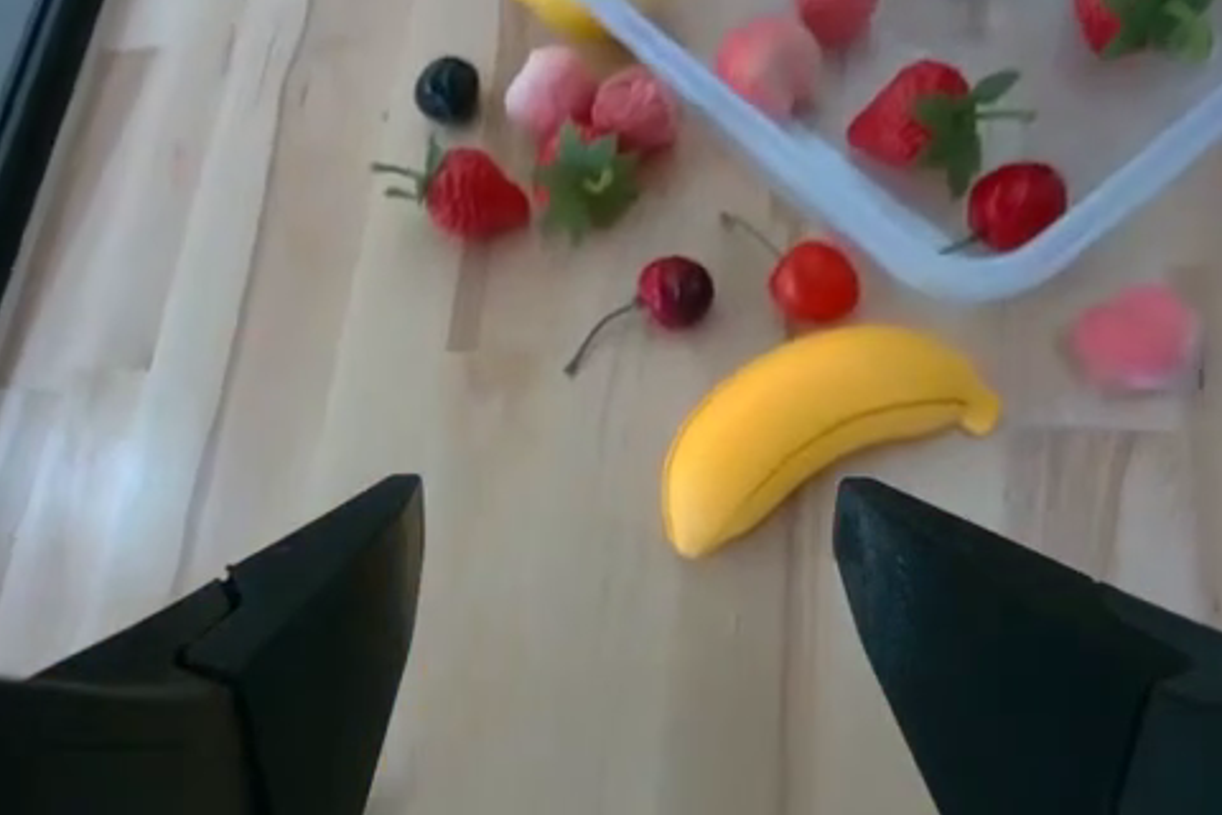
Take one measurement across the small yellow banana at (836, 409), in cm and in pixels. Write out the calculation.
Real size ≈ 8.8 cm
Endpoints: (662, 485), (964, 354)
Size in pixels = sqrt((964 - 662)^2 + (485 - 354)^2) = 329 px
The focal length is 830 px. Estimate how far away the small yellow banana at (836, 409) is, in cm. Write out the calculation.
Distance from the camera = focal length * real size / size in pixels = 830 * 8.8 / 329 = 22.2 cm
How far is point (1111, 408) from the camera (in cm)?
22.2
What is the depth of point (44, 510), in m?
0.327
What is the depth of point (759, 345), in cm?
25.7
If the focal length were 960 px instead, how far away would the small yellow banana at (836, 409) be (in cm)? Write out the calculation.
Distance from the camera = focal length * real size / size in pixels = 960 * 8.8 / 329 = 25.7 cm
